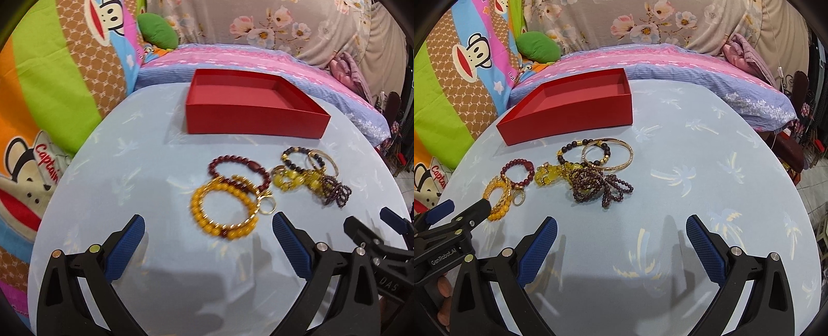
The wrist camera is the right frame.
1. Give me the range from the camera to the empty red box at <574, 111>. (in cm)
21cm.
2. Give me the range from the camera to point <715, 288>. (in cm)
9cm.
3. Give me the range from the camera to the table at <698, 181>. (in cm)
16cm.
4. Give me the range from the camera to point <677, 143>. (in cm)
20cm.
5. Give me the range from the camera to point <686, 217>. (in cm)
13cm.
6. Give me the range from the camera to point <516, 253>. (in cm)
6cm.
